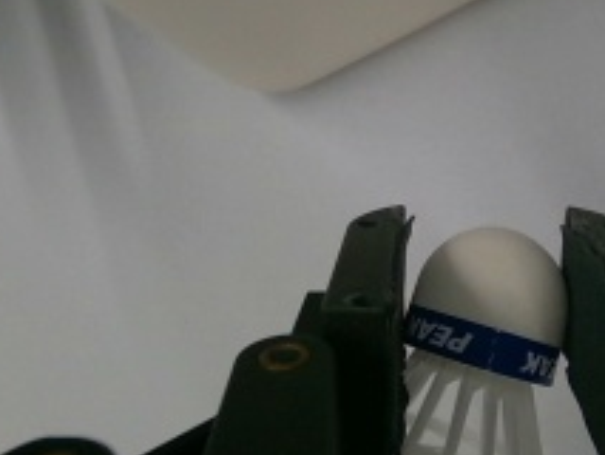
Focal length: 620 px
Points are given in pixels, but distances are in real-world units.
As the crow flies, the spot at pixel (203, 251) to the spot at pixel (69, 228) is 6.0 cm.
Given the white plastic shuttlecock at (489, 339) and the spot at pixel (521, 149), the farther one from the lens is the spot at pixel (521, 149).
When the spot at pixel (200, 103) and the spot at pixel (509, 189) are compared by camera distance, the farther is the spot at pixel (200, 103).
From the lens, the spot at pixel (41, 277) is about 26.4 cm away.
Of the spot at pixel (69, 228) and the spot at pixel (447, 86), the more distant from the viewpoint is the spot at pixel (69, 228).
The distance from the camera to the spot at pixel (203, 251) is 23.8 cm.
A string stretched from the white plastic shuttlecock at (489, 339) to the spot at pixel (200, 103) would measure 19.1 cm.
